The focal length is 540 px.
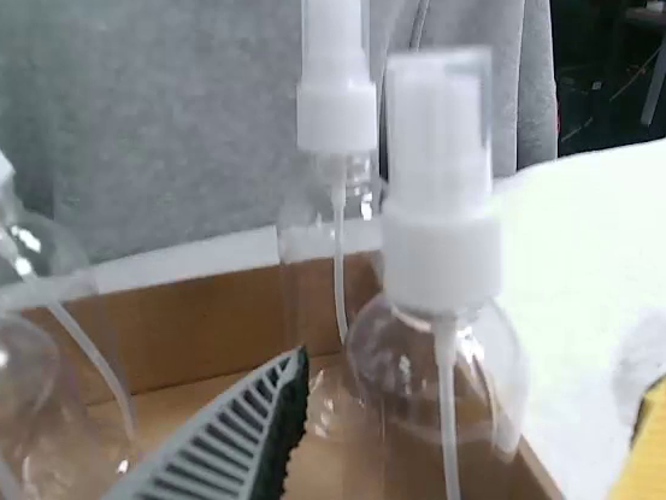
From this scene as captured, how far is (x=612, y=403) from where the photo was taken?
0.244 meters

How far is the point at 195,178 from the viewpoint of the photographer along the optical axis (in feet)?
1.185

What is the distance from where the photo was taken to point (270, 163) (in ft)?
1.246

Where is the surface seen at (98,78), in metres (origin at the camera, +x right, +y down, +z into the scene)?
(-0.130, -0.094, 0.306)

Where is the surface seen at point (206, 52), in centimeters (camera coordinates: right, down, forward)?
(-7.5, -11.8, 32.7)

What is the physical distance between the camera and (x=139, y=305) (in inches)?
9.35

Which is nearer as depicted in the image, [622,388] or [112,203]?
[622,388]

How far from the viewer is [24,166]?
1.074 ft

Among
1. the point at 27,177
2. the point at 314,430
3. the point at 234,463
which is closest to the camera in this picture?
the point at 234,463

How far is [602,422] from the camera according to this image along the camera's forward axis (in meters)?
0.237

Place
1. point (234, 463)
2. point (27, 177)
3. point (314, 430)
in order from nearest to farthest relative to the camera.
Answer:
point (234, 463), point (314, 430), point (27, 177)

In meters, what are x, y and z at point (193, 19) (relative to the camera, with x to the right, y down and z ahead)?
(-0.080, -0.131, 0.315)

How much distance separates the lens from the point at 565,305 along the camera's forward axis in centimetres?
30.1

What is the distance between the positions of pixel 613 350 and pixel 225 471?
0.796 feet

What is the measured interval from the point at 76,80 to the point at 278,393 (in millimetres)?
263

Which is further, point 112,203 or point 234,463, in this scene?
point 112,203

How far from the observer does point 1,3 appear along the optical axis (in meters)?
0.277

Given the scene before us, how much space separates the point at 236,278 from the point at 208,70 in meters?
0.152

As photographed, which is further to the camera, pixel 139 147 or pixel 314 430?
pixel 139 147

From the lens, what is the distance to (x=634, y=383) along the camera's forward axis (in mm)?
251

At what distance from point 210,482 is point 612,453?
20.0 cm

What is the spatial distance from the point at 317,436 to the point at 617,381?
14.4 cm

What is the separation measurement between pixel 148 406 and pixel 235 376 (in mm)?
41
